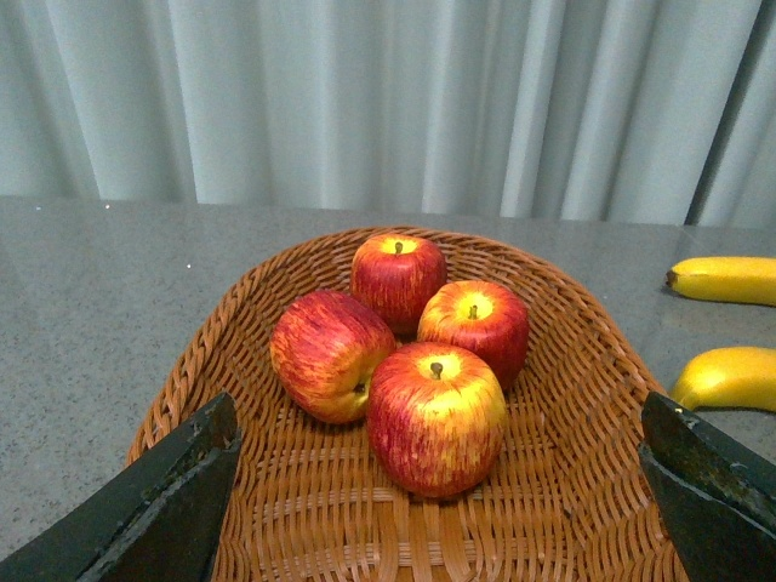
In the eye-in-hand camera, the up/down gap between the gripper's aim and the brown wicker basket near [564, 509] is 14.3 centimeters down.
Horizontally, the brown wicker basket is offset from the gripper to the right.
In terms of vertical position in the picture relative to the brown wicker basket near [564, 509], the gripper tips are further up.
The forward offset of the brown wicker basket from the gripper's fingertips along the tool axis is 7.8 centimeters.
